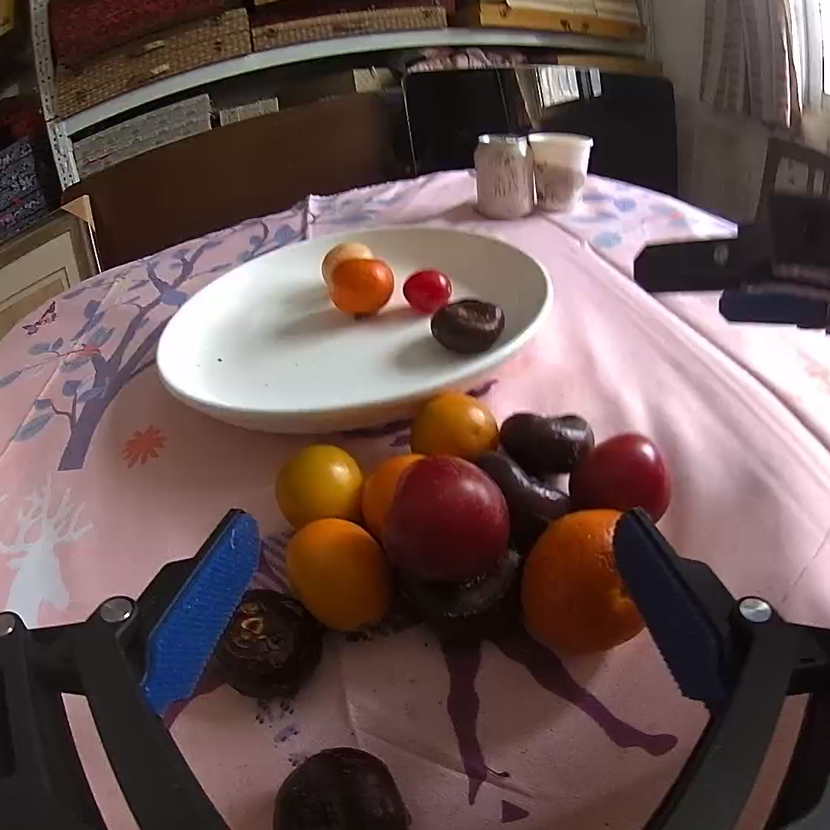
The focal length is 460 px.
For the red plum seen at (446, 519), the width is 4 centimetres.
Of the small red fruit seen at (427, 290) and the red plum seen at (446, 519), the one farther from the camera is the small red fruit.
Between the dark fruit seen at (466, 326) and the white plate seen at (263, 375), the distance is 13 centimetres.
From where the picture was taken, the dark fruit seen at (466, 326) is about 25 centimetres away.
A straight line from the small red fruit seen at (427, 290) to the red plum seen at (446, 519) would be 20 centimetres long.
